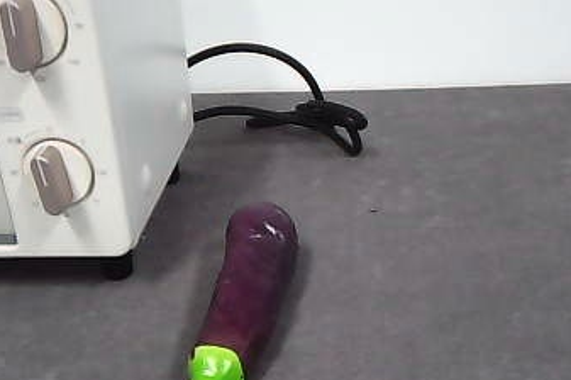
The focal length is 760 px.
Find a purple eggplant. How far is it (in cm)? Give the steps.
Position in the image: (243, 302)
Edges: (209, 305), (274, 324)
Apparent span = sqrt((274 - 209)^2 + (324 - 305)^2) = 68 px
True span: about 3.4 cm
Distance from the camera = focal length * true span / apparent span = 760 * 3.4 / 68 = 38.0 cm
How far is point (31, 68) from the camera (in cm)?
36.8
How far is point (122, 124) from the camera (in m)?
0.412
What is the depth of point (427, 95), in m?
0.766
